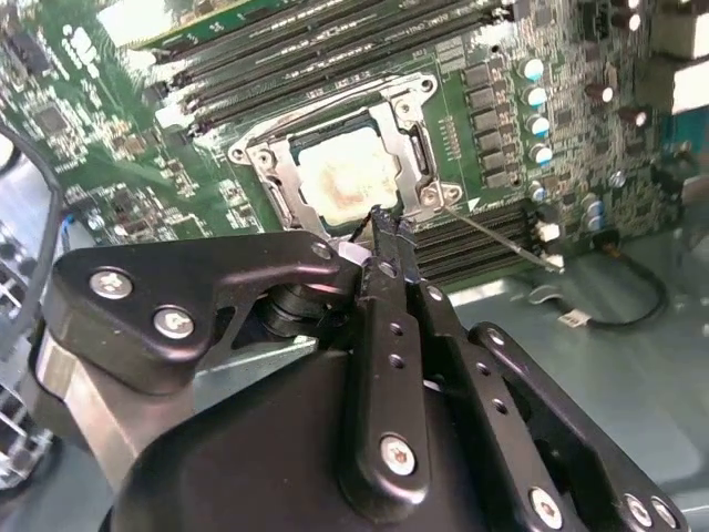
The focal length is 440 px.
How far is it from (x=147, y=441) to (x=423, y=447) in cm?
4.0

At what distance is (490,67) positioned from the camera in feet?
0.630

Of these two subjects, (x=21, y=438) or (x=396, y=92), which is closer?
(x=396, y=92)

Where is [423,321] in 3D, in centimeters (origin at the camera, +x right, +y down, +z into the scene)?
(1.8, 1.5, 11.2)

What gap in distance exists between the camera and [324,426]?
0.069m

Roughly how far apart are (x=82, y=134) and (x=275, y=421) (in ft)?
0.657

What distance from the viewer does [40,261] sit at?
194 millimetres

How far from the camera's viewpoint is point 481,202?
0.753 feet

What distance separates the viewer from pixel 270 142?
0.204m

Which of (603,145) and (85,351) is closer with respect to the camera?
(85,351)

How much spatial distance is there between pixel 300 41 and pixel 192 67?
48 mm

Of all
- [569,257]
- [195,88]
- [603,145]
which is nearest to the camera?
[195,88]

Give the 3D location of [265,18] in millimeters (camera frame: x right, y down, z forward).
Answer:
(-35, -100, 178)

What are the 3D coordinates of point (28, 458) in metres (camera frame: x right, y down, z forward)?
(-0.172, 0.103, 0.231)

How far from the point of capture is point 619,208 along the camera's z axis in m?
0.233

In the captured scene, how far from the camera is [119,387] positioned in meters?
0.067

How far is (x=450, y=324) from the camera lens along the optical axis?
0.114 metres

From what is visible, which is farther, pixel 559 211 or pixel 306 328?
pixel 559 211

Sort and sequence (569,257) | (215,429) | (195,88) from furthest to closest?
(569,257) → (195,88) → (215,429)

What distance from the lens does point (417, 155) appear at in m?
0.209

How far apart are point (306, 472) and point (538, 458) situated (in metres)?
0.041

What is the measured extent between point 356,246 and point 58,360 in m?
0.083

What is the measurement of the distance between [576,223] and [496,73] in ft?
0.313
